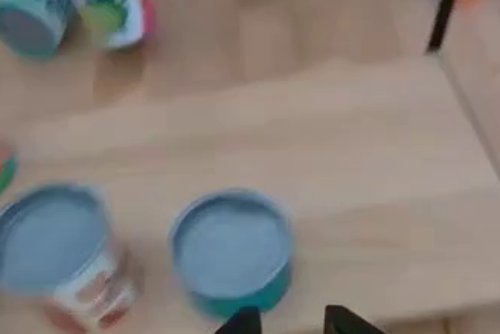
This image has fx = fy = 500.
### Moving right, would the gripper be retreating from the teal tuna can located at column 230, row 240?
Yes.

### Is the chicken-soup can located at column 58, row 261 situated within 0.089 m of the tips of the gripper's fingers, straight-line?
No.

